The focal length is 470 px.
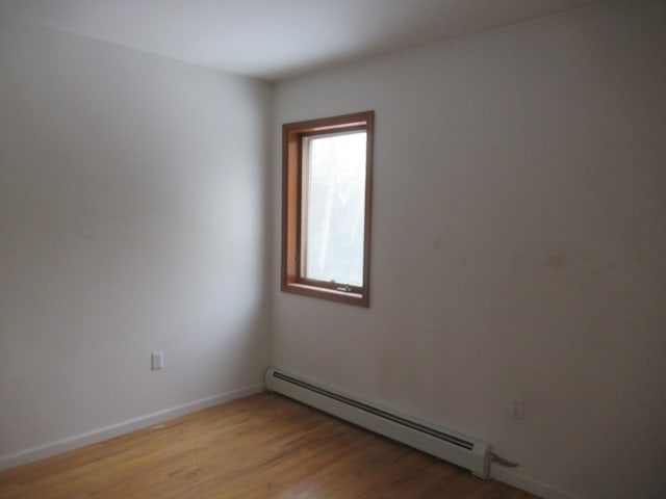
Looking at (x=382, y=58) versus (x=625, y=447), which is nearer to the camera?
(x=625, y=447)

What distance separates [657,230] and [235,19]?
2.30 metres

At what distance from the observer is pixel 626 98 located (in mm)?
2184

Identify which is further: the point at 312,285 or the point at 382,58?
the point at 312,285

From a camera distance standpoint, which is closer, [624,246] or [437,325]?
[624,246]

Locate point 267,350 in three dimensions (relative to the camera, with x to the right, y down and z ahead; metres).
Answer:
(-0.55, 0.86, 4.01)

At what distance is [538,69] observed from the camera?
8.02ft

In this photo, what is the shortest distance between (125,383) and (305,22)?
2521 mm

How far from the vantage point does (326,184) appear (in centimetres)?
372

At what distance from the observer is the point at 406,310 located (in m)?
3.06

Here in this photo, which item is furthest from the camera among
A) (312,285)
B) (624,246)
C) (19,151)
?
(312,285)

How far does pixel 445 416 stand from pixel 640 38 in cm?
224

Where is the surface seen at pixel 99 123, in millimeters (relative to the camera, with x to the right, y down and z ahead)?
(-1454, -787, 2928)

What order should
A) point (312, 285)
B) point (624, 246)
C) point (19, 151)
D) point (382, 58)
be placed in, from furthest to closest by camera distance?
1. point (312, 285)
2. point (382, 58)
3. point (19, 151)
4. point (624, 246)

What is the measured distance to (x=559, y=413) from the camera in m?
2.42

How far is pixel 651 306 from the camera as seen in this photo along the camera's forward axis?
2139mm

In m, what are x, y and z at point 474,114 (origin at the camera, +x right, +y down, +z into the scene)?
(0.81, -0.77, 2.70)

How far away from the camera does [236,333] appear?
3779mm

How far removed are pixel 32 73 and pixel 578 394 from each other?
3.41 metres

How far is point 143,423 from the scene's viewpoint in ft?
10.6

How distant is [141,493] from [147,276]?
136cm

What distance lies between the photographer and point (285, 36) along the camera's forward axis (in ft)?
9.01

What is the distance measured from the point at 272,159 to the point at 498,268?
2103 millimetres
